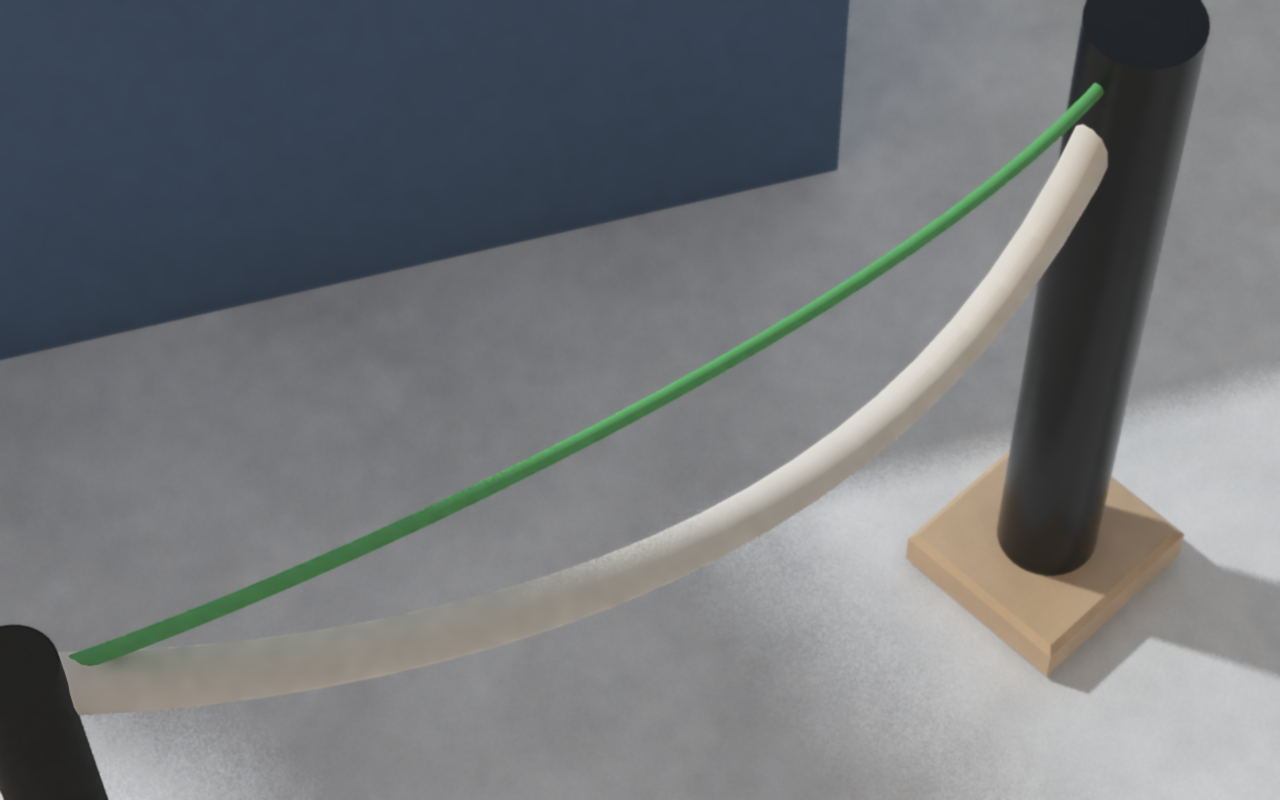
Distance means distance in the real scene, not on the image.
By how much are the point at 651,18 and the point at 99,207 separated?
17.1cm

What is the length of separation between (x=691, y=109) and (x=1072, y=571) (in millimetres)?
184

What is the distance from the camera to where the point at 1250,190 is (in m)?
0.96

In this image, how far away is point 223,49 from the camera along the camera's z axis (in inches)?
33.27

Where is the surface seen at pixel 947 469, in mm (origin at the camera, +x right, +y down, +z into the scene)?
(92, 21, 905)

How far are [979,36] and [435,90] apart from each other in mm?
210

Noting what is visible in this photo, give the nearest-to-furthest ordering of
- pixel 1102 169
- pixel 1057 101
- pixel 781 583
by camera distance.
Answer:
pixel 1102 169 → pixel 781 583 → pixel 1057 101

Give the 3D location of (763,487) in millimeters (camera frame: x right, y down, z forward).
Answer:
(29, 20, 701)

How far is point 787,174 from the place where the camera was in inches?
37.96

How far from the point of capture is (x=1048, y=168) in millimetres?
969

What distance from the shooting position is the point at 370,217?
92.4 centimetres

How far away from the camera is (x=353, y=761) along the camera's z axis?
0.85 m

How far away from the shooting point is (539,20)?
871 millimetres

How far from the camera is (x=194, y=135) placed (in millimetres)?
871

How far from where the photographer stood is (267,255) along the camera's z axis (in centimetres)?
92.5

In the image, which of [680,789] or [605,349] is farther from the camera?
[605,349]

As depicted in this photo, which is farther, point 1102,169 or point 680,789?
point 680,789

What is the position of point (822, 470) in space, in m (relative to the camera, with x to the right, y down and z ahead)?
(0.043, 0.017, 0.709)

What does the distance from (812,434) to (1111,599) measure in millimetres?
106

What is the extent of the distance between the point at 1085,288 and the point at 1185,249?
0.21m

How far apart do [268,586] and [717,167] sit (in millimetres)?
424

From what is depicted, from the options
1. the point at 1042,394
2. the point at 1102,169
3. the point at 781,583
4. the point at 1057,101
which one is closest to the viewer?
the point at 1102,169
